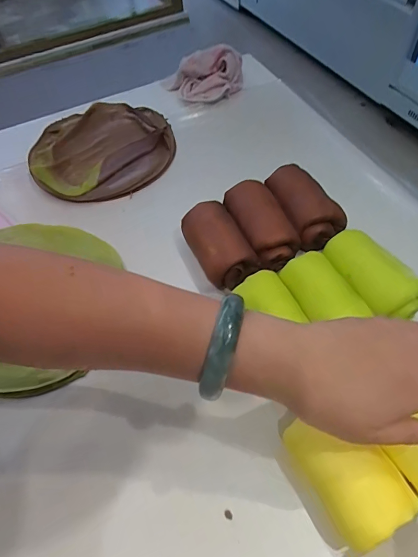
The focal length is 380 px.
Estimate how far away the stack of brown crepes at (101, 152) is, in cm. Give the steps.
Opposite edges: (37, 184), (168, 122)
True span ~ 22.1 cm
Span in the image = sqrt((168 - 37)**2 + (184 - 122)**2) = 145 px
Depth = focal length * true span / span in the image = 380 * 22.1 / 145 = 57.9 cm
